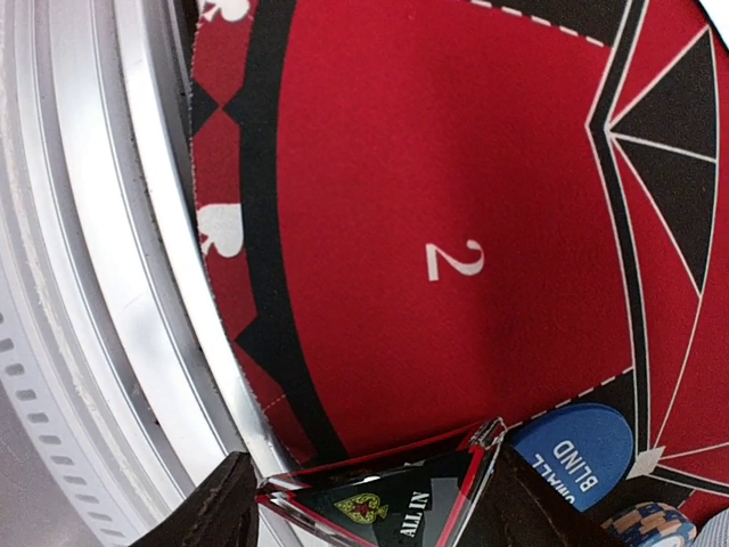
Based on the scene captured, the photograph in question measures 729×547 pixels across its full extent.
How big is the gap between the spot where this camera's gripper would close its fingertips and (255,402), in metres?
0.04

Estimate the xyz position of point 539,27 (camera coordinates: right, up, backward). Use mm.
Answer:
(42, 58, -74)

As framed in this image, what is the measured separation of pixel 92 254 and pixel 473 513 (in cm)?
12.9

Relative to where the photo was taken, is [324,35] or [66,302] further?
[66,302]

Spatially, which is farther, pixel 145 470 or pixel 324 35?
pixel 145 470

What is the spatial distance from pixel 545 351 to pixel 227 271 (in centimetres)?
8.4

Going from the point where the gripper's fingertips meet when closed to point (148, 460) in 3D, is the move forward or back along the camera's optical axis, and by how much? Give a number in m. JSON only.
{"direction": "forward", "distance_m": 0.019}

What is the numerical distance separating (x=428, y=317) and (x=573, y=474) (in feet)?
0.23

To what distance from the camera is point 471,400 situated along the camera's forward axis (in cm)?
9.7

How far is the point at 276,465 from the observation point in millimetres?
108

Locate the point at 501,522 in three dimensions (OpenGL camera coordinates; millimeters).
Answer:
(38, -71, -89)

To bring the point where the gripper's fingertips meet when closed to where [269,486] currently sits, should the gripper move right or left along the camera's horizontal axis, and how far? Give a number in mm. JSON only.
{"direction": "left", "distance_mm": 28}

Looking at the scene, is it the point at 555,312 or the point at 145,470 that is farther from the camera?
the point at 145,470

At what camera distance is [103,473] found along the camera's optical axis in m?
0.12

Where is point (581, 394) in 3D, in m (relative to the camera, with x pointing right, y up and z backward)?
(0.061, -0.035, -0.095)

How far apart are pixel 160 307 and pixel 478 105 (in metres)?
0.10

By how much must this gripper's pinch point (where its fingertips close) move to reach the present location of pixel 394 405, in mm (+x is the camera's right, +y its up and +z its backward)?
(6, 17, -5)

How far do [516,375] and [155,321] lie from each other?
101mm

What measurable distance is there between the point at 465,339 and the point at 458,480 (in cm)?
3.6

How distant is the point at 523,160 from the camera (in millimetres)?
82

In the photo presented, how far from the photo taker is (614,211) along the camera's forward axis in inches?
3.27

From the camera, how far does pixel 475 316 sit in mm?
92

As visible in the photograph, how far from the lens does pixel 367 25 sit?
77 millimetres

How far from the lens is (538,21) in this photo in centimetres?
7.4

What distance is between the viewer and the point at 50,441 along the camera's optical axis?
0.12m
